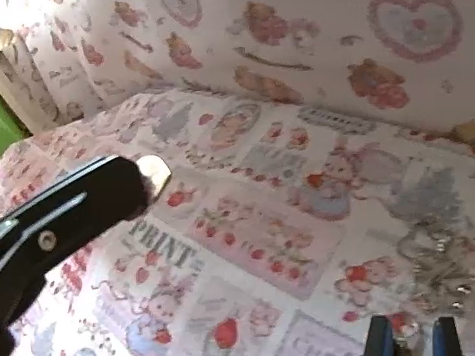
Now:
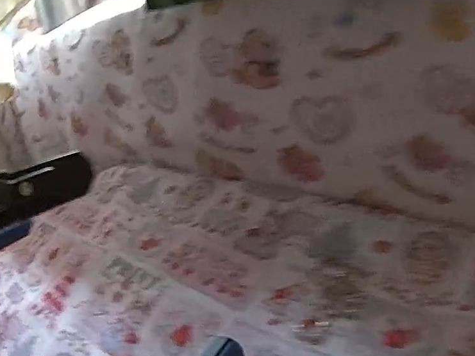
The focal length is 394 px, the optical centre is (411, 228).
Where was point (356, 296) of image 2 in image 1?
[461, 281]
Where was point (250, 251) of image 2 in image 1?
[313, 209]
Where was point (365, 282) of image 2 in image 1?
[473, 259]
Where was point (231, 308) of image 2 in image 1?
[290, 294]
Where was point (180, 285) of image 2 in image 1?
[220, 260]
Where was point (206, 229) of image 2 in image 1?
[250, 176]
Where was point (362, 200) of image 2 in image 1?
[463, 136]
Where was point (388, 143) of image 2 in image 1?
out of view
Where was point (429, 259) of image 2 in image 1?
out of view
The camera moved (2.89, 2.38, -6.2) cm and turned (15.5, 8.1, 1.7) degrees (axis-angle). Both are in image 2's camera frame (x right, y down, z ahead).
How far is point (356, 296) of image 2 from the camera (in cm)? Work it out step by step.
In image 1: (461, 281)
Lens distortion: small
Corrected for the turn = (461, 281) rotated by (-15.5, -8.1, -1.7) degrees = (410, 395)
Disparity in y = 395 - 296 = 99 px
Pixels from centre = 395 - 228 = 167 px
Depth = (focal length × move down - pixels from centre × move ahead) / disparity = (394 × 2.38 - 167 × (-6.2)) / 99 = (937.72 - (-1035.4)) / 99 = 1973.12 / 99 = 19.9 cm
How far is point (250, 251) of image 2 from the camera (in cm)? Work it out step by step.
In image 1: (313, 209)
Lens distortion: too large to triangulate
Depth by eye ≈ 21.9 cm
